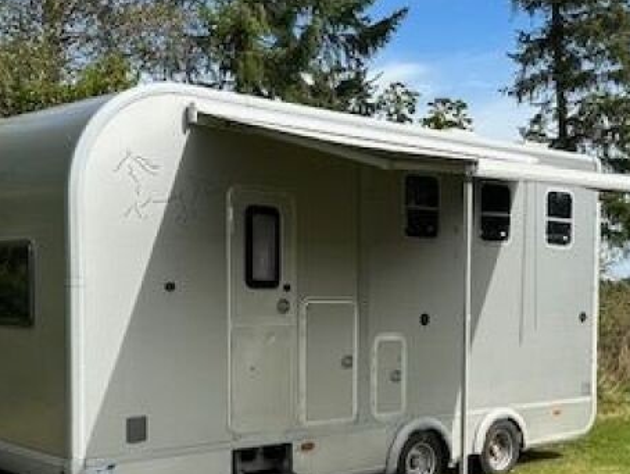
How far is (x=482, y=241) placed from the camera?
821cm

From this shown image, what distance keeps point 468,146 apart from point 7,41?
364 inches

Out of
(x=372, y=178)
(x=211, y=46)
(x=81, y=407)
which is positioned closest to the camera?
(x=81, y=407)

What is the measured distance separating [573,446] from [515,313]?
2.24m

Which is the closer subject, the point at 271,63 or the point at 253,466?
the point at 253,466

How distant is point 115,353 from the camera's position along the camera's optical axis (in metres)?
6.04

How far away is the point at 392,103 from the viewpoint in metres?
20.0

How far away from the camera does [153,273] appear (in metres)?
6.24

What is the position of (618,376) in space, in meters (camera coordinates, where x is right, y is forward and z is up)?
(4.19, 13.50, -1.90)

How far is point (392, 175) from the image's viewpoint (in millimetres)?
7543

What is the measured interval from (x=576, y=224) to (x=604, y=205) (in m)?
11.0

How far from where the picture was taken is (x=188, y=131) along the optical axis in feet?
21.1

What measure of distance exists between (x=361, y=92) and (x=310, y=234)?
14240mm

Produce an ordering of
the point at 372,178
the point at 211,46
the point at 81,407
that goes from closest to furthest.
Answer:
the point at 81,407 → the point at 372,178 → the point at 211,46

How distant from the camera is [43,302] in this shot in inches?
243

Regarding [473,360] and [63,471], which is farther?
[473,360]

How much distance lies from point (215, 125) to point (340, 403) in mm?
2129

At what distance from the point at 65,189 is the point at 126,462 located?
162 centimetres

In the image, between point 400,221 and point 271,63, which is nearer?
point 400,221

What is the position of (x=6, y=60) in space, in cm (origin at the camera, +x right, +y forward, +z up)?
(-383, 1342, 217)

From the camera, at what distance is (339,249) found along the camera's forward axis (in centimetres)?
720

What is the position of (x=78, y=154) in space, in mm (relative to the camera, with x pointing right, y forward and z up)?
(-1345, 6054, 456)

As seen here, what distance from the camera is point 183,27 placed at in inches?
718
